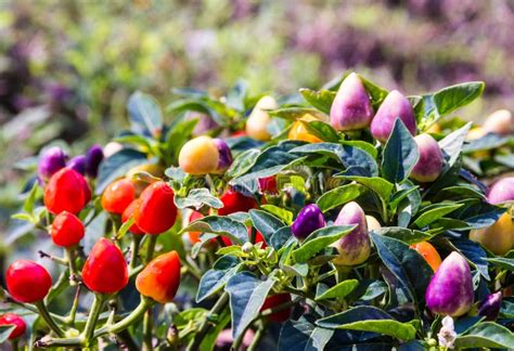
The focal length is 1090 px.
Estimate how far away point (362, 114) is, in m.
0.49
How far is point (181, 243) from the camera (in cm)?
54.4
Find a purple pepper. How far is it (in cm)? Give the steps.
Location: (451, 287)
Opposite edges: (445, 313), (459, 254)
Size in the image = √((459 - 445)² + (313 - 254)²) = 61 px
Real size ≈ 2.3 cm
Depth = focal length · real size / size in the image = 1090 · 2.3 / 61 = 41.1 cm
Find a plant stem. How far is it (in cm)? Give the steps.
Location: (92, 317)
Opposite edges: (86, 345), (100, 294)
Size in the image = √((100 - 86)² + (345 - 294)²) = 53 px
Real size ≈ 2.2 cm
Depth = focal length · real size / size in the image = 1090 · 2.2 / 53 = 45.2 cm
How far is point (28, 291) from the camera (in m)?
0.46
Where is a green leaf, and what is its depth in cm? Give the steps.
Location: (369, 323)
Opposite edges: (318, 320), (415, 329)
Size in the image = √((415 - 318)² + (329 - 320)²) = 97 px
Real size ≈ 3.7 cm
Depth = focal length · real size / size in the image = 1090 · 3.7 / 97 = 41.6 cm
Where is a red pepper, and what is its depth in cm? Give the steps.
Location: (156, 209)
Opposite edges: (150, 233), (163, 181)
Size in the image = √((163 - 150)² + (233 - 181)²) = 54 px
Real size ≈ 2.3 cm
Depth = focal length · real size / size in the image = 1090 · 2.3 / 54 = 46.4 cm
